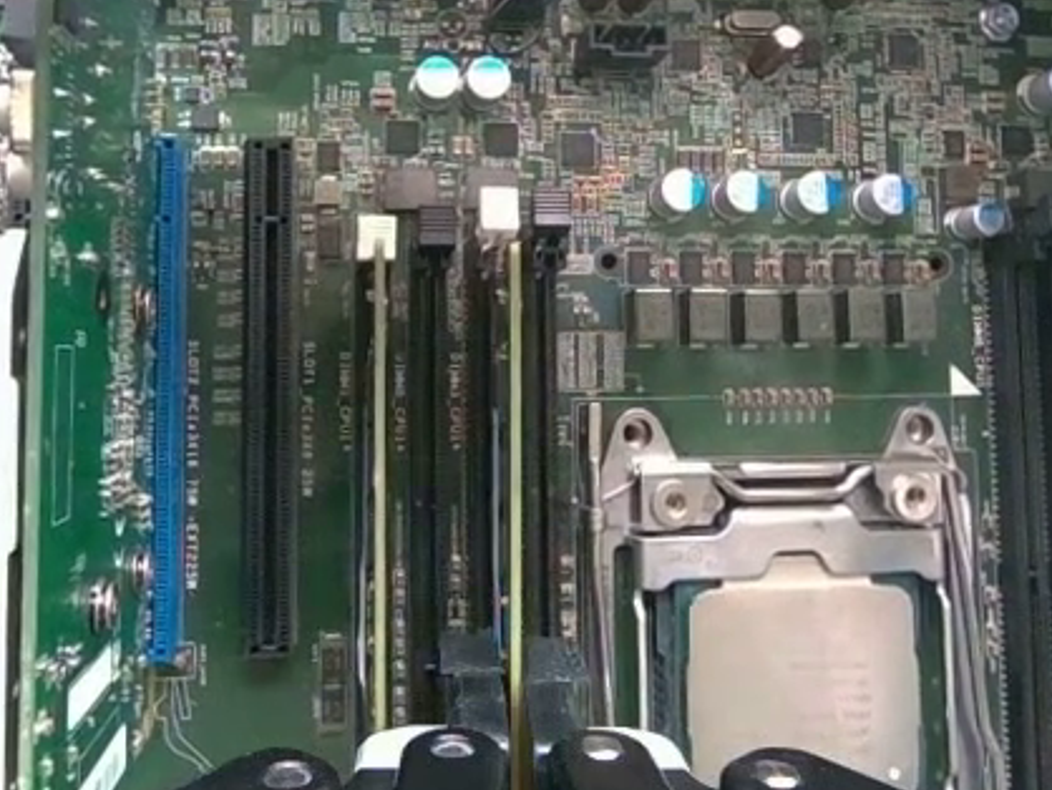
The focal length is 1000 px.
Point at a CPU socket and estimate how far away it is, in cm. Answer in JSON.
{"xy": [801, 637], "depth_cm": 18.0}
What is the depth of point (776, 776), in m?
0.106
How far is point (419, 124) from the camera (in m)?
0.187
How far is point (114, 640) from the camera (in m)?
0.140
